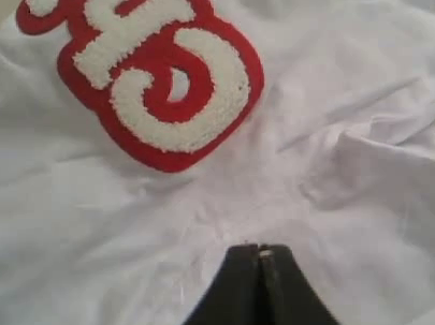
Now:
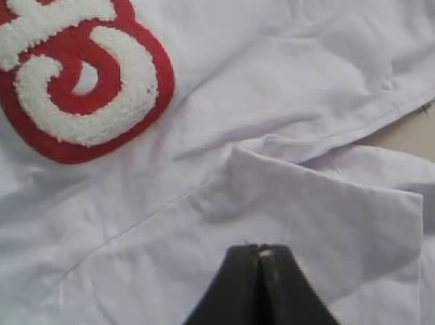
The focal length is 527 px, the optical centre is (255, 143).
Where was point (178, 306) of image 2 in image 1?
hidden
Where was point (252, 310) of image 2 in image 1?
on the gripper
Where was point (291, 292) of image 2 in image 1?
on the gripper
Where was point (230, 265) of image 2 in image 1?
on the gripper
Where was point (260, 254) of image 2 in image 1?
on the gripper
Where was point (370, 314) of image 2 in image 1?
out of view
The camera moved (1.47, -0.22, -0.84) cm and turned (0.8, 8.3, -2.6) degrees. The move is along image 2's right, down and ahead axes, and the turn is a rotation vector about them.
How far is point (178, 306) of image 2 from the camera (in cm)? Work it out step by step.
Same point in image 1: hidden, so can't triangulate
Depth by eye ≈ 23.2 cm
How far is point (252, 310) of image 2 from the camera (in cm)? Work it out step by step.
Same point in image 1: it moves with the camera, so can't triangulate
Depth by eye ≈ 8.9 cm
